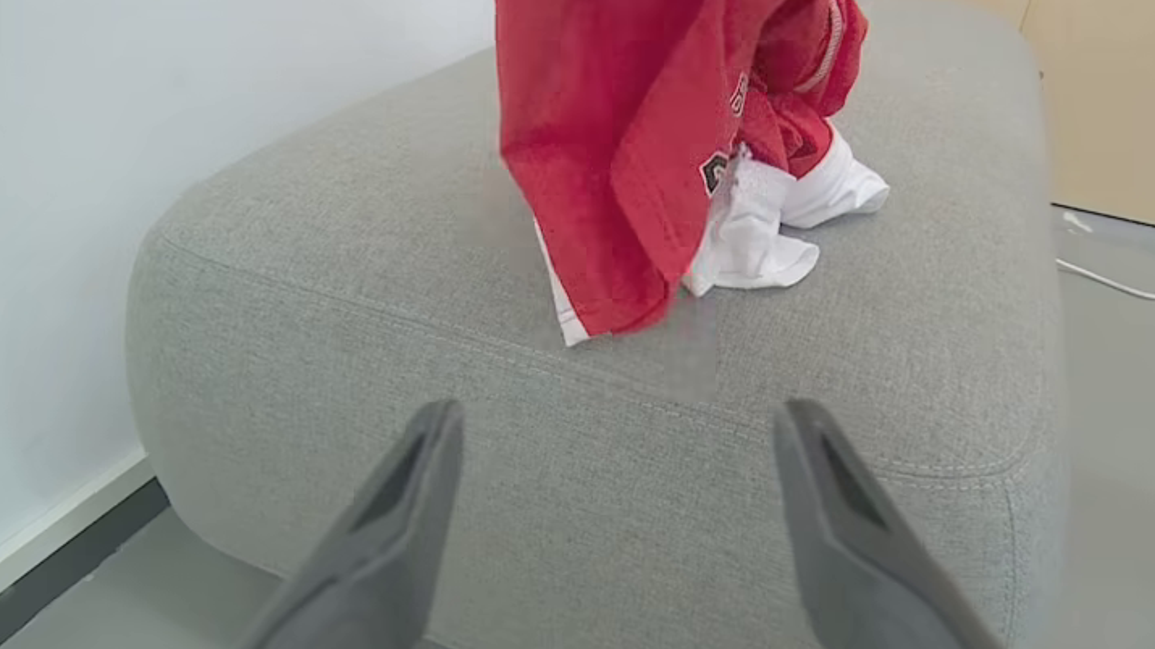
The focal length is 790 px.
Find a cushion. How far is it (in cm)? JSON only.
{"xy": [709, 557], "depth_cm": 36.6}
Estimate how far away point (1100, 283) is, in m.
1.14
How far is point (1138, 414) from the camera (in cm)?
90.5
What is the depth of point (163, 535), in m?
0.65
